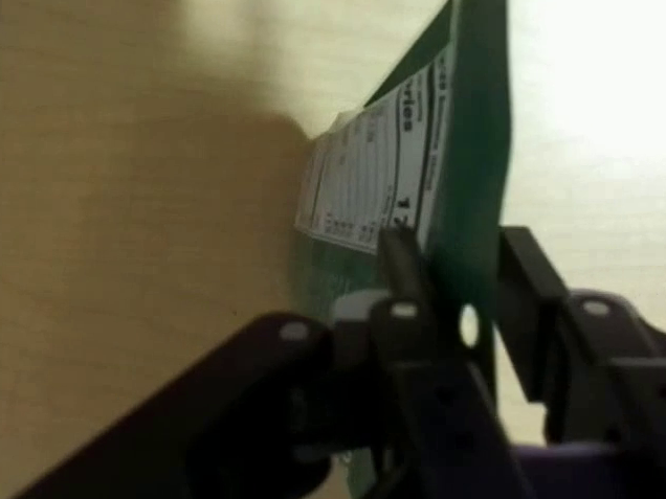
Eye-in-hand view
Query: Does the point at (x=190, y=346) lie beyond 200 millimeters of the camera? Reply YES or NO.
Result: YES.
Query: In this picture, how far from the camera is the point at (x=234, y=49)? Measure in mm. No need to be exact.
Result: Around 313 millimeters.
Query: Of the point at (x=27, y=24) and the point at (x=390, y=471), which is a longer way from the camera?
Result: The point at (x=27, y=24).
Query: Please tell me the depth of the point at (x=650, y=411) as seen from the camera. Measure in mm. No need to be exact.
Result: Around 96 millimeters.
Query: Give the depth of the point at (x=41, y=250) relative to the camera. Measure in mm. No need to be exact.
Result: Around 329 millimeters.
